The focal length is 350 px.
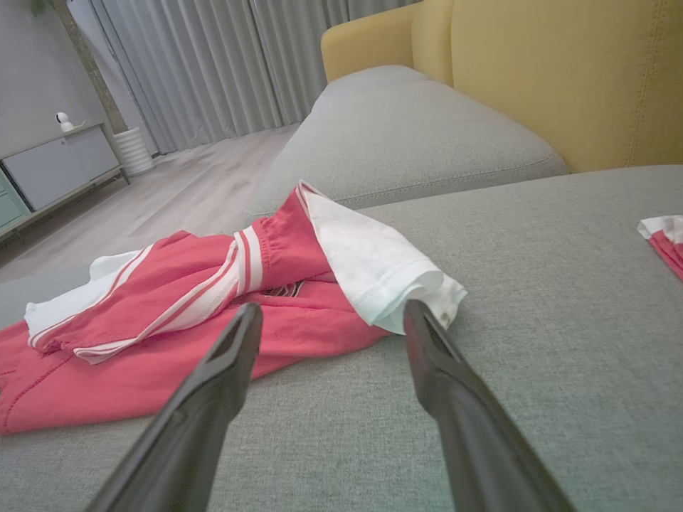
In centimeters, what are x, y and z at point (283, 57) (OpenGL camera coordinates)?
(-54.3, 185.0, -338.3)

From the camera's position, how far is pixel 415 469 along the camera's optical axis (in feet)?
0.482

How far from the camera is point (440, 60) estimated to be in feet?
5.039

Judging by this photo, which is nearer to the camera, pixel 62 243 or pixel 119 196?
pixel 62 243

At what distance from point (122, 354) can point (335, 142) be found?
2.079 ft

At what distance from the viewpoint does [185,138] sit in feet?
12.416

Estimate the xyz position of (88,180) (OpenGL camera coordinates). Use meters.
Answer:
(-1.809, 0.539, -2.456)

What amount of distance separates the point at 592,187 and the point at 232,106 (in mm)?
3811

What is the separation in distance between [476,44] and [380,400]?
3.829ft

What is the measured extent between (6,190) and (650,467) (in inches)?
105.38

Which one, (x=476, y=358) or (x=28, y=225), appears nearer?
(x=476, y=358)

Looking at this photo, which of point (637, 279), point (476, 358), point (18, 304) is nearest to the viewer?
point (476, 358)

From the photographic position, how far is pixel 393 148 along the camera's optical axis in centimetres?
64.8

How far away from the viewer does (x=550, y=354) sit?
18.2 cm

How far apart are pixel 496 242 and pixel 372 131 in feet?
1.804

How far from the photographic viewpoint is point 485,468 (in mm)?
60

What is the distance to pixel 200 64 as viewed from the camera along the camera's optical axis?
3435 mm

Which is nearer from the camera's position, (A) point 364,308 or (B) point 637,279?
(A) point 364,308

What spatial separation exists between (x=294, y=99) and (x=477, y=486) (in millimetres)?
3870

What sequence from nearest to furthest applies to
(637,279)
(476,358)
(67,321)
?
(476,358)
(637,279)
(67,321)

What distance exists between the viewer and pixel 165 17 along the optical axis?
3.258 metres

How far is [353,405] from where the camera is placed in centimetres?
17.7

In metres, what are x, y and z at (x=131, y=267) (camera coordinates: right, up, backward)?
(-0.205, -0.011, -0.333)
